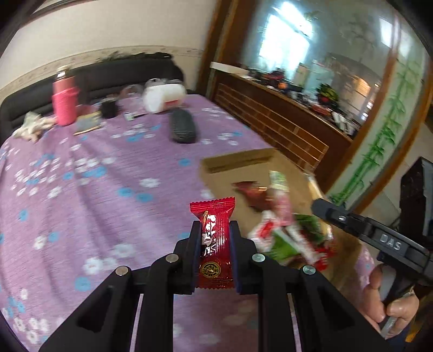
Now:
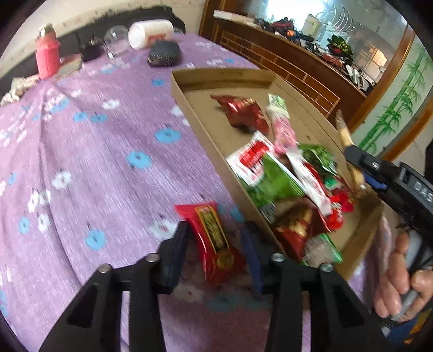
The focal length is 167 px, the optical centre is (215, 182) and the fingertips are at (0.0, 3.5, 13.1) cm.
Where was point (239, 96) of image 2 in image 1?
[253, 182]
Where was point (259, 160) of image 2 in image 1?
[270, 234]
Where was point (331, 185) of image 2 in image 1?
[318, 242]
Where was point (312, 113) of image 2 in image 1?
[305, 184]
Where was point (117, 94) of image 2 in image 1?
[152, 172]
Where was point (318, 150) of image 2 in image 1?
[309, 220]
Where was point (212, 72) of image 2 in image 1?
[231, 157]
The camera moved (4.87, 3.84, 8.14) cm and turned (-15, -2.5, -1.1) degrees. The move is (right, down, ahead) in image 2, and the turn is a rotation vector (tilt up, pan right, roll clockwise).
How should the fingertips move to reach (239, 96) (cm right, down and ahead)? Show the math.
Match in image 1: (253, 182)
Lens distortion: too large to triangulate
Depth ≈ 24.2 cm
Right of the camera ≈ 3.8 cm
Down from the camera ≈ -13.9 cm
Offset = (right, down, depth) − fingertips = (3.8, -13.9, 24.2) − (0.0, 3.5, 13.1) = (3.8, -17.4, 11.1) cm
Would the fingertips close on that exact spot? no
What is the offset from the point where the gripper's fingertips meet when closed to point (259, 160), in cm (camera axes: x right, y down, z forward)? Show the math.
Match in image 1: (270, 234)
Lens distortion: too large to triangulate
Depth ≈ 16.0 cm
Right of the camera = (x − centre x) × depth / focal length = (259 − 215) × 16.0 / 167 = 4.2 cm
Down from the camera = (y − centre y) × depth / focal length = (160 − 182) × 16.0 / 167 = -2.1 cm
Offset = (right, down, depth) − fingertips = (4.2, -2.1, 16.0) − (0.0, 3.5, 13.1) = (4.2, -5.6, 2.9) cm
Would the fingertips close on that exact spot? no
